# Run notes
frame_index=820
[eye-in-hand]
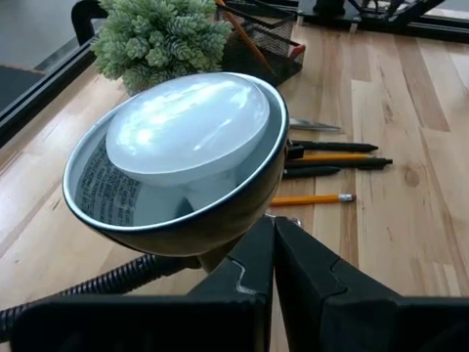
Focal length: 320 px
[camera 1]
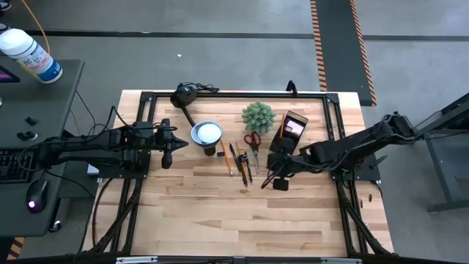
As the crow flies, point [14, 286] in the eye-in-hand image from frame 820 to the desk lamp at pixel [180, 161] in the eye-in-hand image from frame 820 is 21.9 centimeters.
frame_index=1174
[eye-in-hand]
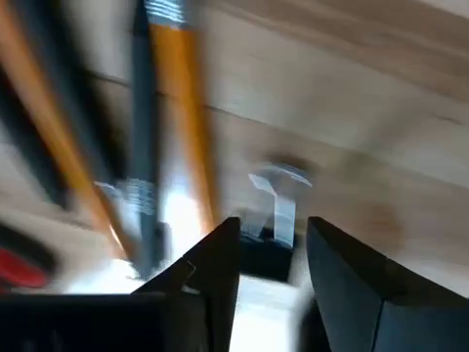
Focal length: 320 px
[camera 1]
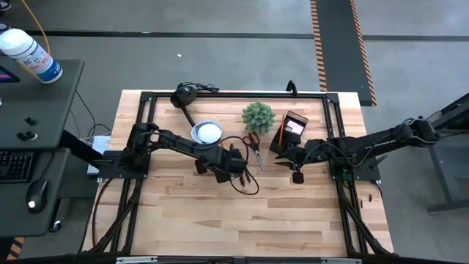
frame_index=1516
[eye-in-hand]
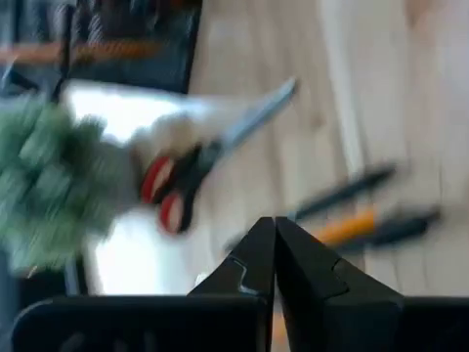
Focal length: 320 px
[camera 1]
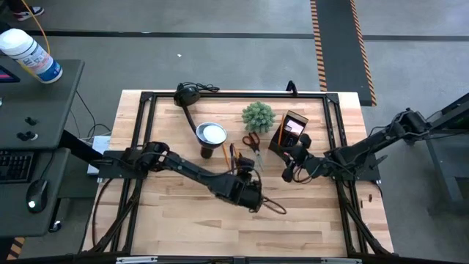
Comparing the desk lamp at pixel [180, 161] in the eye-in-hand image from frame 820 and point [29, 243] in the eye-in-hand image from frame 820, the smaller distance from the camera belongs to the desk lamp at pixel [180, 161] in the eye-in-hand image from frame 820.
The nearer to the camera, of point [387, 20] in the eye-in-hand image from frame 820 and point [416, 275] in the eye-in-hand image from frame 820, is point [416, 275] in the eye-in-hand image from frame 820.
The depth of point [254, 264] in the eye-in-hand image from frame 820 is 6.9 centimeters.
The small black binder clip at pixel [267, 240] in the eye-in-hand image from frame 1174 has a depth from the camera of 13.8 centimeters.
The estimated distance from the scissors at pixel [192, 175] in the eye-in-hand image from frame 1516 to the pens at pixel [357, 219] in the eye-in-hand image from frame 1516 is 15.3 centimeters.
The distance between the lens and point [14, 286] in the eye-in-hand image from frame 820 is 27.0 centimeters.
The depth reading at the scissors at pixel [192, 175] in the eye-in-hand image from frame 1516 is 28.5 centimeters.
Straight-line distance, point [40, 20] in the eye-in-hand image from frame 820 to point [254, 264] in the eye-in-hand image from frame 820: 310.3 centimeters.
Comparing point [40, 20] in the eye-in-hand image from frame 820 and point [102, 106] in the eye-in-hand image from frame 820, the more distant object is point [40, 20] in the eye-in-hand image from frame 820.
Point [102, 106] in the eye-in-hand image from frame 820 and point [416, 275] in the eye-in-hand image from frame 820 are 42.1 centimeters apart.
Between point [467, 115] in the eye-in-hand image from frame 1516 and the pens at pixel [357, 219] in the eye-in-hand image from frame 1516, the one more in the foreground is point [467, 115] in the eye-in-hand image from frame 1516.
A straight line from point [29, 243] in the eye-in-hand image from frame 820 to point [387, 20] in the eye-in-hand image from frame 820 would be 68.8 centimeters long.
